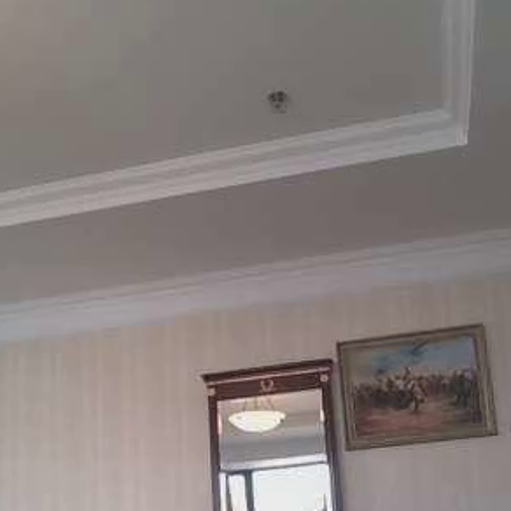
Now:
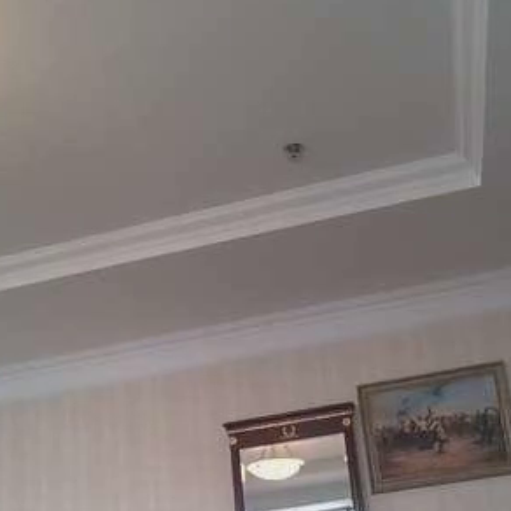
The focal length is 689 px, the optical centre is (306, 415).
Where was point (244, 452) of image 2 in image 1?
[222, 404]
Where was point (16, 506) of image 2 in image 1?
out of view
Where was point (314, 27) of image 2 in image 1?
out of view
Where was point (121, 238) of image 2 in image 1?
[101, 183]
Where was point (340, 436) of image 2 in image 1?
[317, 392]
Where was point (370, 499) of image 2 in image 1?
[344, 455]
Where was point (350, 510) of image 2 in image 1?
[324, 464]
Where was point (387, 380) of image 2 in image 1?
[367, 338]
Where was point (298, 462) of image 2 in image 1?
[279, 416]
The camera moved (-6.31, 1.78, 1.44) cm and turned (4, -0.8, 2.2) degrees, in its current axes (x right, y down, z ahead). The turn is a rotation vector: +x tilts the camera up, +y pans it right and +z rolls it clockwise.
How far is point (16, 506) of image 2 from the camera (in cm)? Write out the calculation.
In image 1: out of view, so can't triangulate
Estimated depth ≈ 393.3 cm
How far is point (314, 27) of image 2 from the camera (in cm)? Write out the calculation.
In image 1: out of view, so can't triangulate
Estimated depth ≈ 206.7 cm
